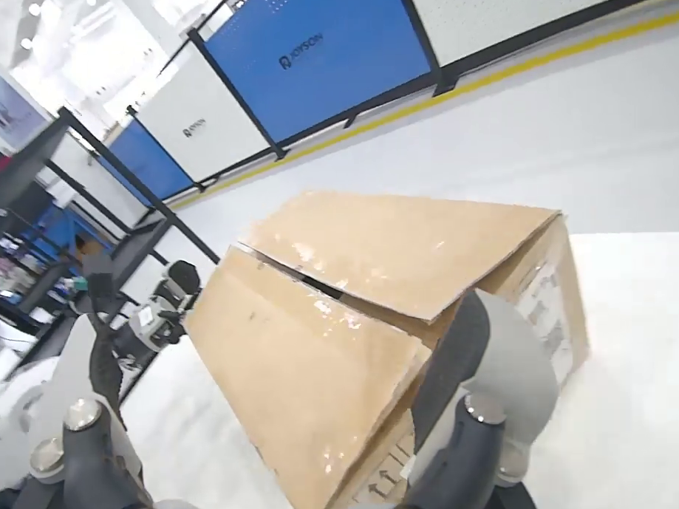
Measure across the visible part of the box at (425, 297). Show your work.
Real span ~ 26.9 cm
Edges: (238, 418), (558, 212)
Span in pixels = sqrt((558 - 238)**2 + (418 - 212)**2) = 381 px
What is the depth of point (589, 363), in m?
0.291
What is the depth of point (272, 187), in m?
2.824
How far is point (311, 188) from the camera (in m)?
2.393
